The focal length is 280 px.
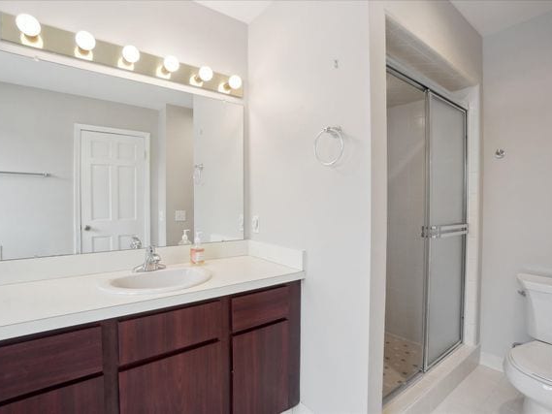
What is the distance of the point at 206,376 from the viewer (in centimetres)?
127

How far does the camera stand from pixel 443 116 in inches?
80.1

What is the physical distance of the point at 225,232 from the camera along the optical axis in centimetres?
197

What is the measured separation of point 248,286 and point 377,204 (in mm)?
738

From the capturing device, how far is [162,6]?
168 cm

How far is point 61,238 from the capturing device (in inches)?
55.2

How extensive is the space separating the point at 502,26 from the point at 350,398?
2.69 metres

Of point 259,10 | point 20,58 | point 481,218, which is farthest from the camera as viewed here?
point 481,218

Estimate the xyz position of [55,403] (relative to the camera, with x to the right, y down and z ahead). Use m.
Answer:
(-0.78, 0.69, 0.96)

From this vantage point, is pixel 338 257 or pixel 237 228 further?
pixel 237 228

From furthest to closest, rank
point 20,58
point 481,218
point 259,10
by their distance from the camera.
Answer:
point 481,218 → point 259,10 → point 20,58

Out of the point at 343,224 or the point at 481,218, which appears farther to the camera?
the point at 481,218

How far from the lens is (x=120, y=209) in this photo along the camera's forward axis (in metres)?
1.59

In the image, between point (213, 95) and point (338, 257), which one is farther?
point (213, 95)

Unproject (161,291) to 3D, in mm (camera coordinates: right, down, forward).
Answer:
(-492, 362, 1176)

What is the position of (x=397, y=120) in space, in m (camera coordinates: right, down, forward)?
(1.00, -0.71, 2.34)

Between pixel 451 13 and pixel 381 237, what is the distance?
1615mm

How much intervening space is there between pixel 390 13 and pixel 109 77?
1.51m

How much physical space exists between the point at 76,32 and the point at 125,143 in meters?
0.60

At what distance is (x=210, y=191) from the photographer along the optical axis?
6.30 feet

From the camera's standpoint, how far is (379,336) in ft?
4.34

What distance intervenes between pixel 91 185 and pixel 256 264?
1.05 m

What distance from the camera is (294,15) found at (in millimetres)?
1648
